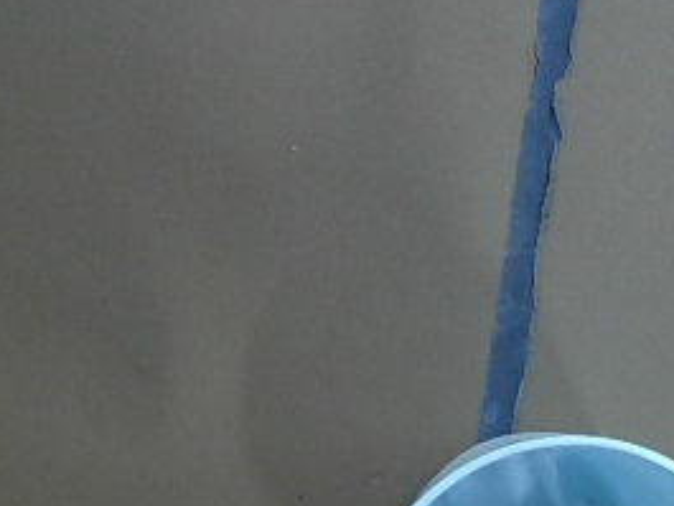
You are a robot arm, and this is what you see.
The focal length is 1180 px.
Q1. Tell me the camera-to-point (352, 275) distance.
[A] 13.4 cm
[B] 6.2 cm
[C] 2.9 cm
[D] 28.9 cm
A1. [D] 28.9 cm

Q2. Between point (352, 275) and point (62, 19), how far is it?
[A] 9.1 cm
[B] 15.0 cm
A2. [A] 9.1 cm

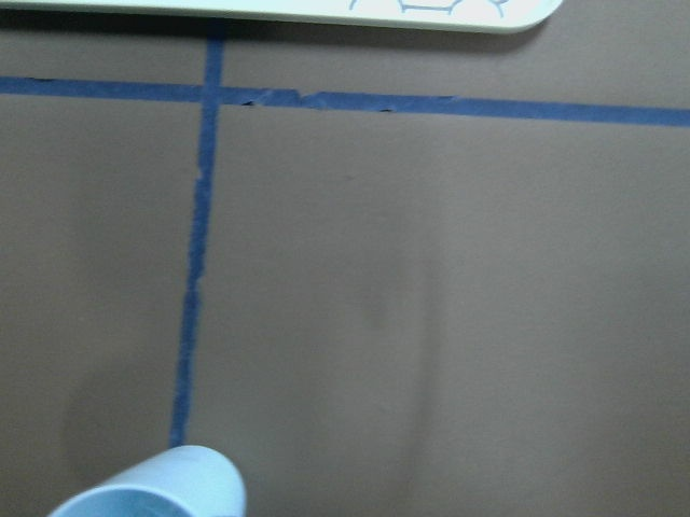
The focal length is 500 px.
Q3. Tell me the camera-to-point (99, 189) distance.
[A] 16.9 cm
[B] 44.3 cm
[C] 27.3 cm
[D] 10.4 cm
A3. [C] 27.3 cm

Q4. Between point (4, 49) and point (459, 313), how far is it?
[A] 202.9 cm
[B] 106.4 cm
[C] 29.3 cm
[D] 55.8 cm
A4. [C] 29.3 cm

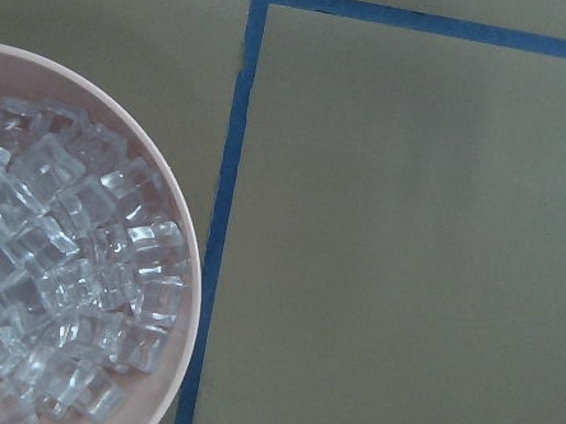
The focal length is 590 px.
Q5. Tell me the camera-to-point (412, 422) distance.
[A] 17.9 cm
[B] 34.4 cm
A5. [B] 34.4 cm

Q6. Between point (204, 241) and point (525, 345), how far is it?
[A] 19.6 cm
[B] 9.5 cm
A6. [A] 19.6 cm

